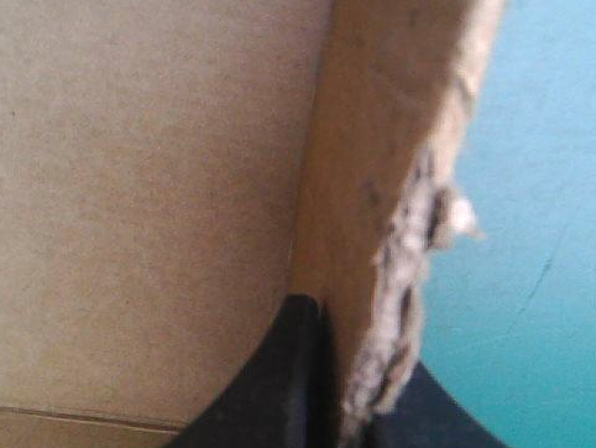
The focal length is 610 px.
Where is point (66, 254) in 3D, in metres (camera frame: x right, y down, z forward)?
(-0.066, 0.008, 0.179)

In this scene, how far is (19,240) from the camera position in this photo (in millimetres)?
178

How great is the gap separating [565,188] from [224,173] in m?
0.104

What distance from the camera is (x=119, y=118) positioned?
0.168 meters

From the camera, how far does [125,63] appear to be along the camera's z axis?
6.46 inches

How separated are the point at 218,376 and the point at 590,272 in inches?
4.78

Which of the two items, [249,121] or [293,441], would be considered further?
[249,121]

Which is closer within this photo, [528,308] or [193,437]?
[193,437]

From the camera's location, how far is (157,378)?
0.192 metres

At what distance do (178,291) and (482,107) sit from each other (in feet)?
0.344

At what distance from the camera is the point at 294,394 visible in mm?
85

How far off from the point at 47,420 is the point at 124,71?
10.6cm

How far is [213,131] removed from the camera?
0.561 ft

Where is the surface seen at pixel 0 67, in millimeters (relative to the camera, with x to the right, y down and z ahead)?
(-78, -41, 163)

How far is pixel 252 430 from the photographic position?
76 millimetres

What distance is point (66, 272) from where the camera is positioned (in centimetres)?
18.1

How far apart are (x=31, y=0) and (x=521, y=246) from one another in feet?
0.511

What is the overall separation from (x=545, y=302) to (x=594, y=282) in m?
0.017

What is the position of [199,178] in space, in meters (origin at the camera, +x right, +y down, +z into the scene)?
(-0.028, -0.013, 0.175)

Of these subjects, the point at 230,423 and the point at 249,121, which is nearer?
the point at 230,423

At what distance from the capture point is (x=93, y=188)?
17.4 cm
